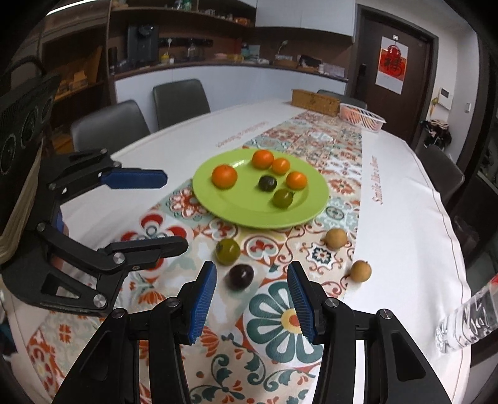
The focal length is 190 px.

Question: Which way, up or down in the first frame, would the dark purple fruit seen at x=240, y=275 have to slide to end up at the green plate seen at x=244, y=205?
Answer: Up

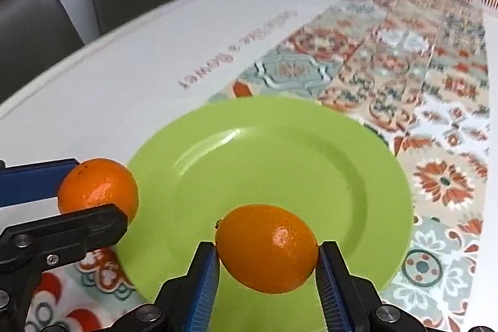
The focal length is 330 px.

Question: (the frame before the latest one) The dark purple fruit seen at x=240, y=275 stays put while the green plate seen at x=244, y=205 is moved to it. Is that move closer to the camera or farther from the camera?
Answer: Closer

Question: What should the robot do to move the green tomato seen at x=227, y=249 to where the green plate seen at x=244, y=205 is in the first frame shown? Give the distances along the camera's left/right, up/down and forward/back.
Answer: 15 mm to the right / 50 mm up / 79 mm forward

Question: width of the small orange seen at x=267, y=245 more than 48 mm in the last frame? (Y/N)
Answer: N

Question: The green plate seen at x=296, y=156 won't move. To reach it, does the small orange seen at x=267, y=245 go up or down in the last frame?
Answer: Up

